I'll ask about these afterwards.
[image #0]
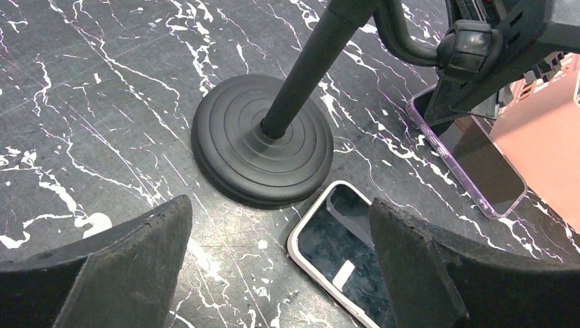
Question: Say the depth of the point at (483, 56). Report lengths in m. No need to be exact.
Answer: About 0.12m

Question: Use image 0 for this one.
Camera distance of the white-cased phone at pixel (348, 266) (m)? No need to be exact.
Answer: About 0.21m

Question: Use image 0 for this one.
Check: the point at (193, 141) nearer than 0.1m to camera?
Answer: No

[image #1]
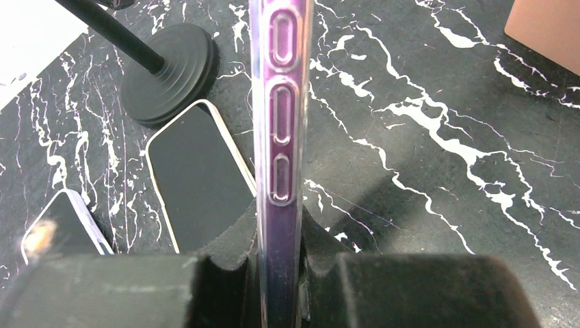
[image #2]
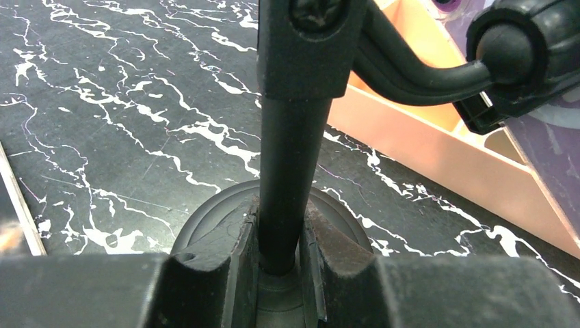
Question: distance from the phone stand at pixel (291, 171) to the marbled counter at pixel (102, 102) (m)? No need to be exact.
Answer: About 0.23m

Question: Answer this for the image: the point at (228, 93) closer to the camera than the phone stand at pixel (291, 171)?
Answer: No

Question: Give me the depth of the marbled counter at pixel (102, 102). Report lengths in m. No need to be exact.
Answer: About 0.24m

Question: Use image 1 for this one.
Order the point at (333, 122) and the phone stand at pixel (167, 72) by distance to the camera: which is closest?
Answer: The point at (333, 122)

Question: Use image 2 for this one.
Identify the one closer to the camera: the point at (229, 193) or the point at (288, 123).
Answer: The point at (288, 123)

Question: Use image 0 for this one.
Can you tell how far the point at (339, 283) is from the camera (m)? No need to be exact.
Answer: About 0.20m

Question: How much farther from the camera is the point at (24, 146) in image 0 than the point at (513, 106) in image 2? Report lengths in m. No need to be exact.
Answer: 0.09m

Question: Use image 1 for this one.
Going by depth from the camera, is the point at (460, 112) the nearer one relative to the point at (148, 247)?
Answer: Yes

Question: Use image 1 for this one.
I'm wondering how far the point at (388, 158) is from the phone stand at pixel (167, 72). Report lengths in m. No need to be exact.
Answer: About 0.21m

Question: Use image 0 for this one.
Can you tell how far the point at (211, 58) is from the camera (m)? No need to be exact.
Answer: About 0.25m

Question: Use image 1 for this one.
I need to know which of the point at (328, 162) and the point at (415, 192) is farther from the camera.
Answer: The point at (328, 162)

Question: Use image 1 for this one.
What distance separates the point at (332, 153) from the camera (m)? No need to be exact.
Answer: About 0.20m

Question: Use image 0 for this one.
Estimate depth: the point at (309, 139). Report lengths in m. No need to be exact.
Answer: About 0.23m

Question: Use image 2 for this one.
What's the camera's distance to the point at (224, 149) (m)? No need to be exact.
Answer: About 0.22m

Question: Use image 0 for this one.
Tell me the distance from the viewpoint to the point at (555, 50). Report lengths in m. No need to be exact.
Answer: About 0.10m

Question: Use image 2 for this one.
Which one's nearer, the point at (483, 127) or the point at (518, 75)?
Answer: The point at (518, 75)

